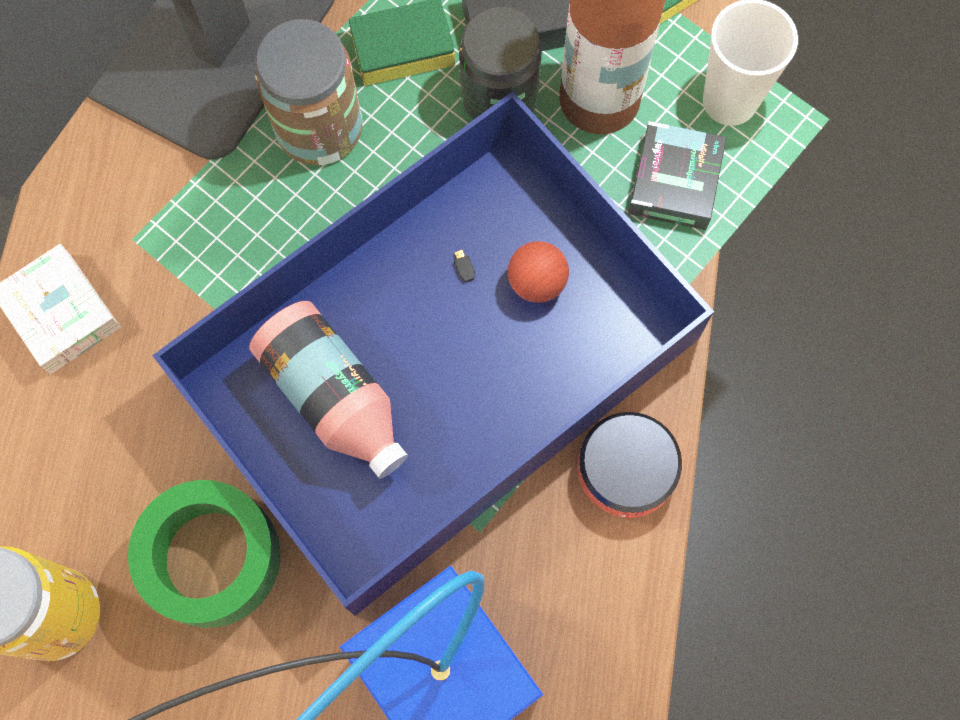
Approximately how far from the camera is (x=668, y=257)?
43.58 inches

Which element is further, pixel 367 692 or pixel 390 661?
pixel 367 692

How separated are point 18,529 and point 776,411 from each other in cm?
111.3

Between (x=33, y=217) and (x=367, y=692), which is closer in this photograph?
(x=367, y=692)

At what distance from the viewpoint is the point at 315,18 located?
1.168 metres

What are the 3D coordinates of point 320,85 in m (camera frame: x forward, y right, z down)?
(1.018, -0.131, -0.226)

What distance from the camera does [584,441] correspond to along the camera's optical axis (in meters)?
1.027

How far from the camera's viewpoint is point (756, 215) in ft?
6.166

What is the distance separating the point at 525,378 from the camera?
1.073m

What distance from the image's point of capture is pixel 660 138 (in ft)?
3.645

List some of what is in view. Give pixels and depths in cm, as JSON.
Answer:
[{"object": "cup", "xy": [749, 48], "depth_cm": 110.9}, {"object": "bottle", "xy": [328, 386], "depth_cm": 100.4}]

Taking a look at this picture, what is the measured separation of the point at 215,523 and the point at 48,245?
302 mm

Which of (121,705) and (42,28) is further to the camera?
(121,705)

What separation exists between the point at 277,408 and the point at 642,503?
32.2 cm

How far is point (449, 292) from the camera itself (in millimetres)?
1096

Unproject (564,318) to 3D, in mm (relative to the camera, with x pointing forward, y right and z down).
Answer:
(1088, 74, -37)

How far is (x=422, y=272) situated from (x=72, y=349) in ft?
1.018

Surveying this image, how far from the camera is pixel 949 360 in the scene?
181.2 cm
